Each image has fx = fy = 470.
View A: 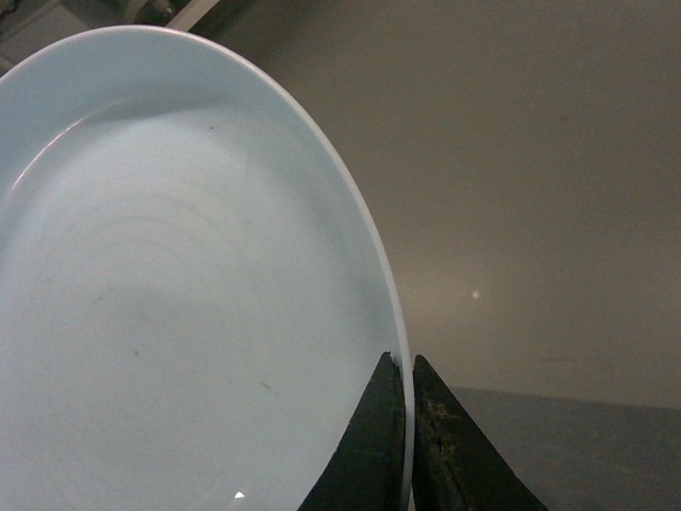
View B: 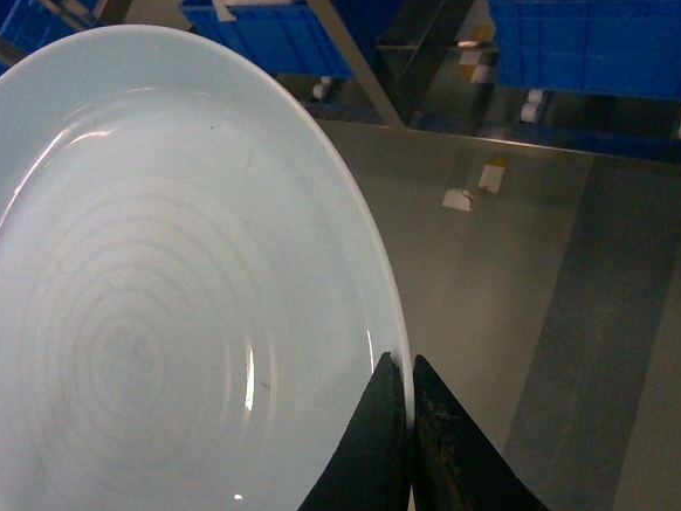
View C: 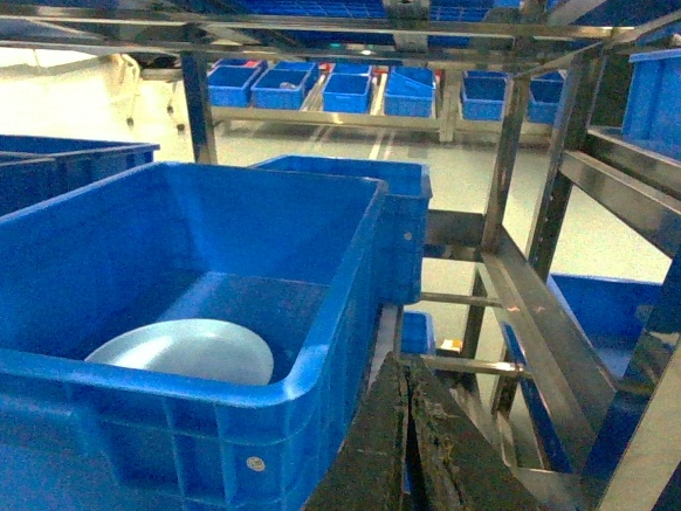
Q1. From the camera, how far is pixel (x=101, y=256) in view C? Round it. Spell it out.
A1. Fifty-six centimetres.

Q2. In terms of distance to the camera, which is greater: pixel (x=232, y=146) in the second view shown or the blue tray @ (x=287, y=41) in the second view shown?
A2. The blue tray @ (x=287, y=41) in the second view shown.

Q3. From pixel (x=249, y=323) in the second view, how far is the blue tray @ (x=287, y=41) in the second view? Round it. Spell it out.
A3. Ninety-eight centimetres.

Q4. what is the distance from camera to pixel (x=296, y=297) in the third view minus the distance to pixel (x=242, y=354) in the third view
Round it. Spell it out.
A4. Thirteen centimetres.

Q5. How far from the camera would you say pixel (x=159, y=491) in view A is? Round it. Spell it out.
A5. Thirteen centimetres.

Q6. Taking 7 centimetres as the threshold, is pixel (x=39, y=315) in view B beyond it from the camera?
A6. Yes.

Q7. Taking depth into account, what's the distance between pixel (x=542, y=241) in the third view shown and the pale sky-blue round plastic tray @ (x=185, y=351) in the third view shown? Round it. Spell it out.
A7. Seventy-eight centimetres.

